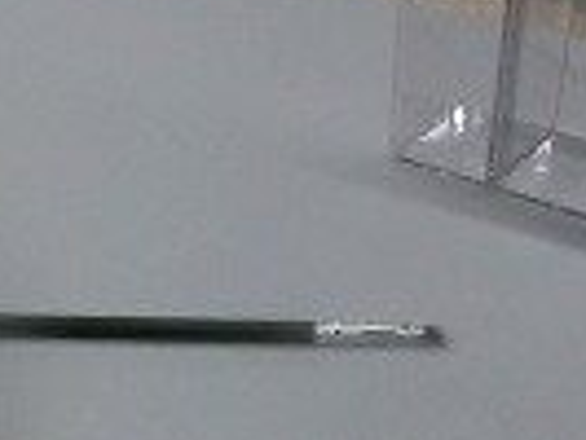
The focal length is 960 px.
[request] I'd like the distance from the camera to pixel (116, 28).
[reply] That's 47.6 centimeters.
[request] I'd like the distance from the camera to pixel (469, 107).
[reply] That's 32.7 centimeters.
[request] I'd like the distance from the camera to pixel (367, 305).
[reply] That's 27.9 centimeters.
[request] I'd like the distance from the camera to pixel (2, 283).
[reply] That's 28.8 centimeters.
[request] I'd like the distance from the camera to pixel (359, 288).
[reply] That's 28.6 centimeters.
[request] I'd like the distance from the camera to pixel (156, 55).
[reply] That's 44.6 centimeters.
